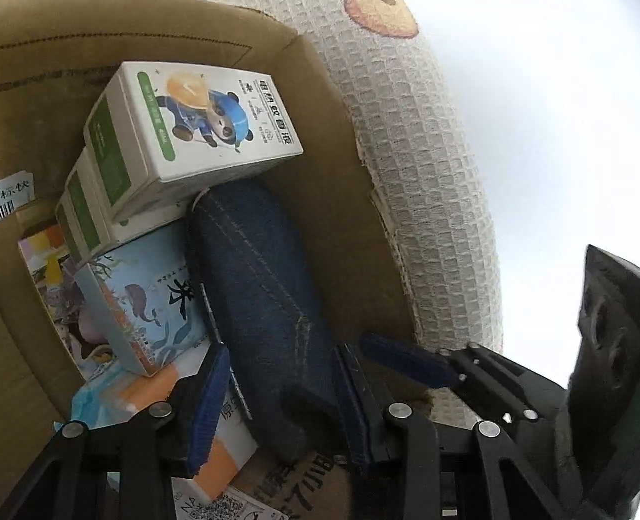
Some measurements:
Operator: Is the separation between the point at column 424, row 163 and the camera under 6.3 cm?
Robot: No
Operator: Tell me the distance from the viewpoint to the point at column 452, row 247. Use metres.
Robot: The point at column 452, row 247 sits about 0.164 m away.
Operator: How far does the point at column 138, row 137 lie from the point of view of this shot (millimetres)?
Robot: I'd say 84 mm.
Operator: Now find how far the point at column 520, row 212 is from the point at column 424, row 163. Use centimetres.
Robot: Estimated: 15.8 cm.
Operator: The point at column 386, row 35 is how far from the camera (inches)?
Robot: About 5.4 in.
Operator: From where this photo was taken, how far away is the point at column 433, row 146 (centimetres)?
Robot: Somewhere near 15.1 cm.
